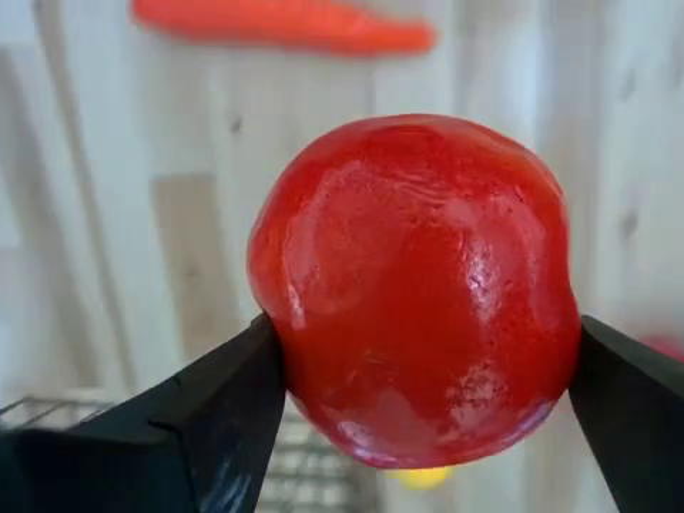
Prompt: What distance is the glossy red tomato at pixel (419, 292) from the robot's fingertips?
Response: 31 mm

